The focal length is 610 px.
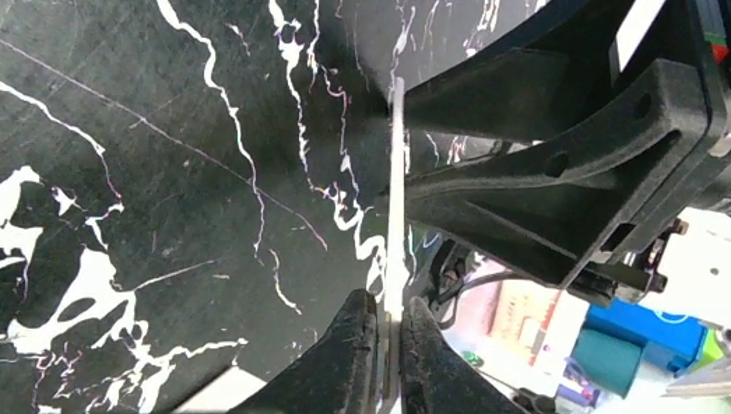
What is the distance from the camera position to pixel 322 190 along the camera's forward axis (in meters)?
0.237

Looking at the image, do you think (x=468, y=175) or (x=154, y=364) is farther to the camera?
(x=468, y=175)

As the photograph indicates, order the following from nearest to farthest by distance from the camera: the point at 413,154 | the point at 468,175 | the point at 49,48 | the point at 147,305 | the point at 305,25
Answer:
the point at 49,48, the point at 147,305, the point at 305,25, the point at 468,175, the point at 413,154

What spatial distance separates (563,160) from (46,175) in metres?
0.140

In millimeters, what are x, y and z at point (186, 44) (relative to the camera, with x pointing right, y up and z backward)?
(-42, 38, -146)

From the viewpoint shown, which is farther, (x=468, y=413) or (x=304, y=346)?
(x=304, y=346)

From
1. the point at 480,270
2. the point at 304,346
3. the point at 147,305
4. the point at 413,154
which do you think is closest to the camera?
the point at 147,305

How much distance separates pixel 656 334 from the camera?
2353 mm

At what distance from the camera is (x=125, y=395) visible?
0.563 ft

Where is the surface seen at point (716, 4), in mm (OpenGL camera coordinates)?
(102, 59, -172)

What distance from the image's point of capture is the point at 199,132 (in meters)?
0.161

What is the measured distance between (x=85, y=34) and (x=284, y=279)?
0.433 ft

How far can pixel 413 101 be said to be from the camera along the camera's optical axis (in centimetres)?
25.6

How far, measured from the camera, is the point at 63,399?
0.150 metres

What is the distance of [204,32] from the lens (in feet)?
0.493

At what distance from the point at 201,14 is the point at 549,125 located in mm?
154

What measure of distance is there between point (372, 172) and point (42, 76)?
0.566 feet

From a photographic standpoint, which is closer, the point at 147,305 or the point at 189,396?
the point at 147,305

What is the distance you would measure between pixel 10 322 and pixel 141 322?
0.137 ft

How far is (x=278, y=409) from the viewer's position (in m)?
0.075

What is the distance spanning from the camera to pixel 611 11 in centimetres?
20.5

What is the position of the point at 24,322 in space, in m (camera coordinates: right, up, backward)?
(-0.073, -0.025, -0.132)

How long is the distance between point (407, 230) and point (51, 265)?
241 mm
